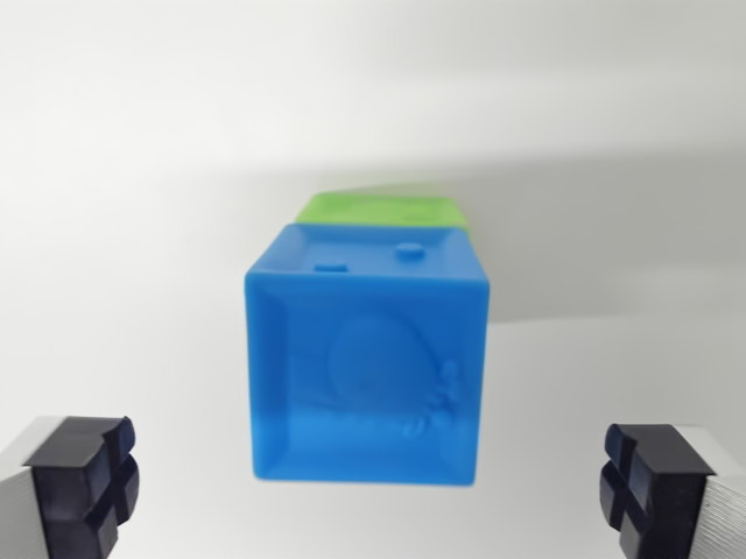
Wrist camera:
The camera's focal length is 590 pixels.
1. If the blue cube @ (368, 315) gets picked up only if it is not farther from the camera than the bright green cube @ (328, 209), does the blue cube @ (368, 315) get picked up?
yes
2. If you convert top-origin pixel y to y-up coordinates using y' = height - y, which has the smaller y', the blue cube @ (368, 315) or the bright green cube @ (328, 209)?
the blue cube
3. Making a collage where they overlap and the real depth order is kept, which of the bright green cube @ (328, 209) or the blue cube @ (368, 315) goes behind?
the bright green cube
